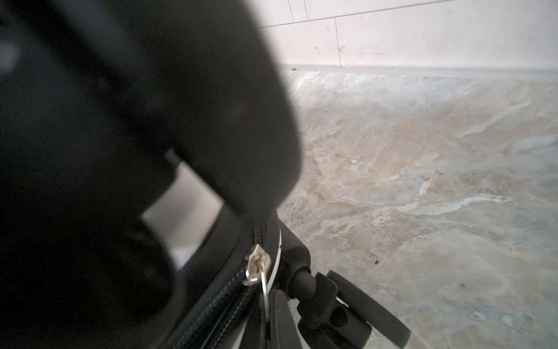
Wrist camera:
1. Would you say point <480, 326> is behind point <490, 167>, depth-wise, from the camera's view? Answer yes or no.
no
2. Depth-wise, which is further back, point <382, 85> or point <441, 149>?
point <382, 85>
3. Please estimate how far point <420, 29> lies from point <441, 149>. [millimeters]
182 millimeters
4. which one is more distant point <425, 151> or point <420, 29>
point <420, 29>
